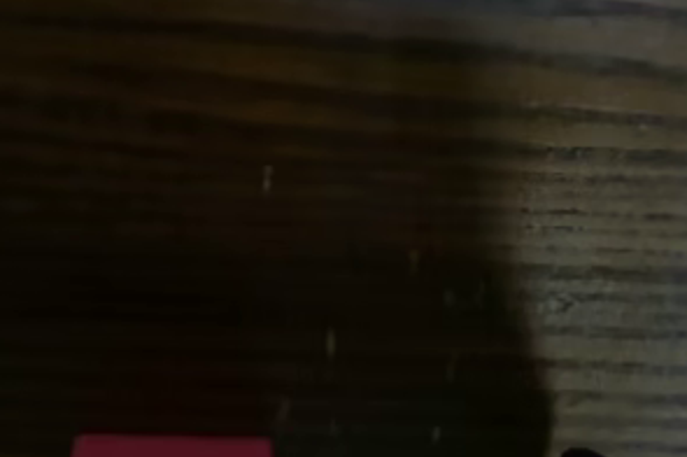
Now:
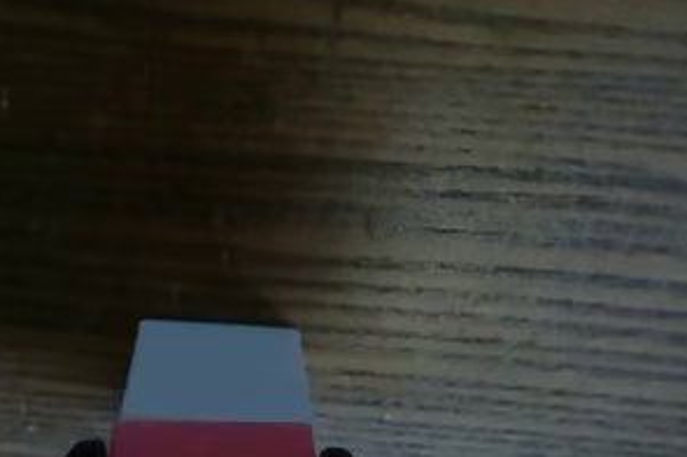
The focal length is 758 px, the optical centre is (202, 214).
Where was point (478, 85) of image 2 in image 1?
out of view
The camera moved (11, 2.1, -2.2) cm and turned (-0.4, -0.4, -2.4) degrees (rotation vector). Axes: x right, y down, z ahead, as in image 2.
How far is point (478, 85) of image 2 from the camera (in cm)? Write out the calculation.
In image 1: out of view, so can't triangulate
Estimated depth: about 10.9 cm
